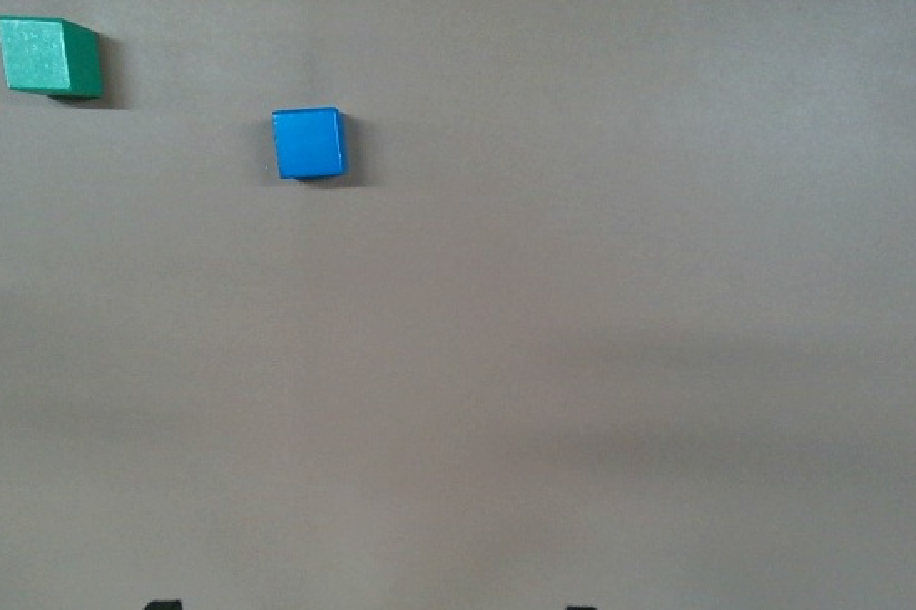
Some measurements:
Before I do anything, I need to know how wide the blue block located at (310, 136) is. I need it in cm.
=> 5.4 centimeters
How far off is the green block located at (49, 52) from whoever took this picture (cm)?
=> 47.9 centimeters
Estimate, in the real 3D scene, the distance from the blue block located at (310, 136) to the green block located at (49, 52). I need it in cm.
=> 20.1 centimeters
